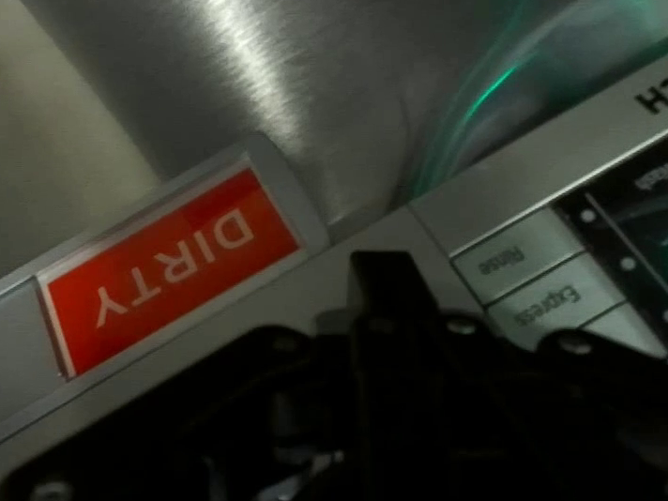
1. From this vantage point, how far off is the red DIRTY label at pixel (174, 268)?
Looks like 20.3 centimetres.
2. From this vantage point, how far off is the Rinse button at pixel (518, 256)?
Looks like 17.9 centimetres.
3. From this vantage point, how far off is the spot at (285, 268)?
Looks like 19.4 centimetres.
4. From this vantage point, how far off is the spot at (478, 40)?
Looks like 22.7 centimetres.
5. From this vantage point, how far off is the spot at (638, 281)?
Looks like 17.4 centimetres.
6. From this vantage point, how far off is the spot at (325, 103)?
Looks like 22.7 centimetres.
